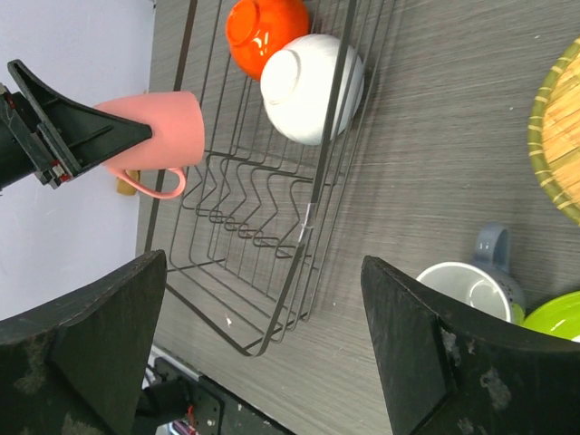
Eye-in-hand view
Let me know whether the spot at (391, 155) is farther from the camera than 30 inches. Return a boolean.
false
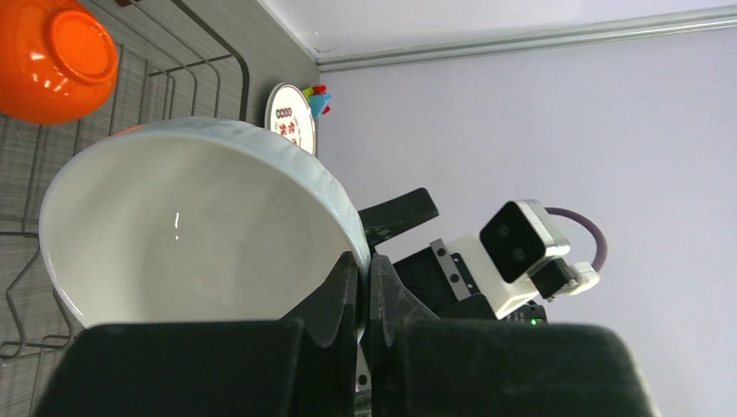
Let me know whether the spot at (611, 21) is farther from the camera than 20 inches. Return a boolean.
true
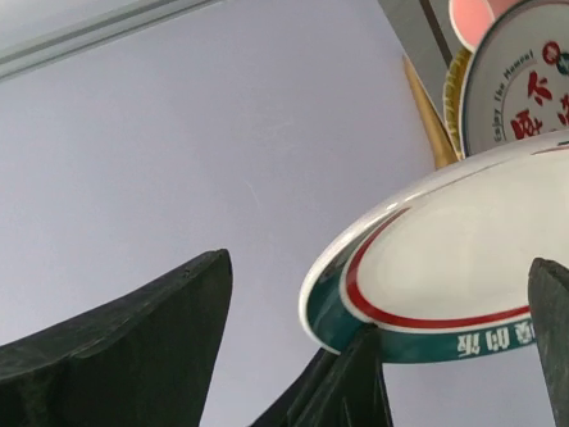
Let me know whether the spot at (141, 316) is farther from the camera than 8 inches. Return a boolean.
false
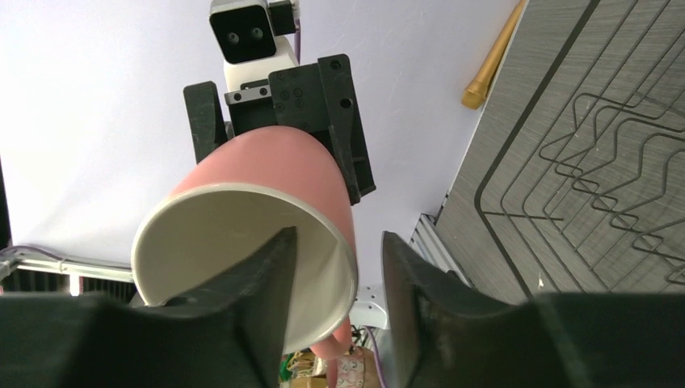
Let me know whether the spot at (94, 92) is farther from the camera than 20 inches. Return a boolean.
true
